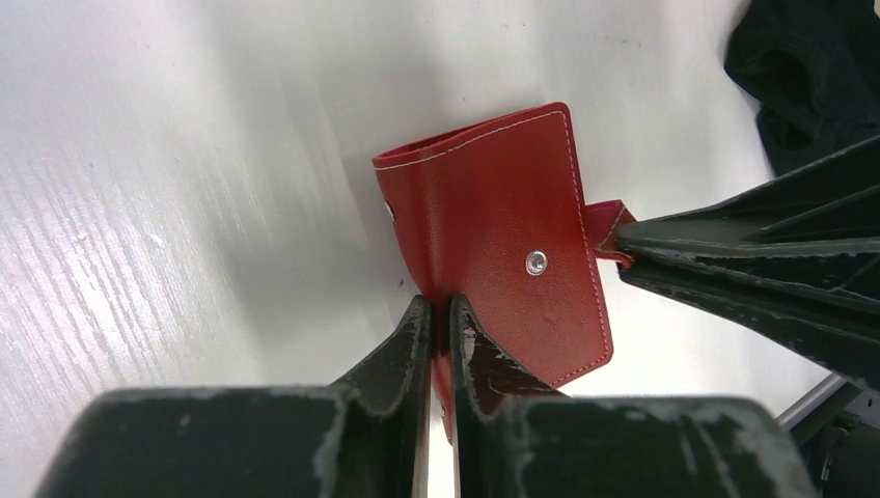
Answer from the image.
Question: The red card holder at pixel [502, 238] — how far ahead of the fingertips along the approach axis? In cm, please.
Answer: 1.6 centimeters

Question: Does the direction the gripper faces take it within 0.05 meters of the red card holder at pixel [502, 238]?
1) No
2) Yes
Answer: 2

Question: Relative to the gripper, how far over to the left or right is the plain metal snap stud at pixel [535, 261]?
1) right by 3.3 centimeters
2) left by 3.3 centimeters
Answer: 1

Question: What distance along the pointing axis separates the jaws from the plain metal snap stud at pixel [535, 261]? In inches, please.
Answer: 0.6 inches

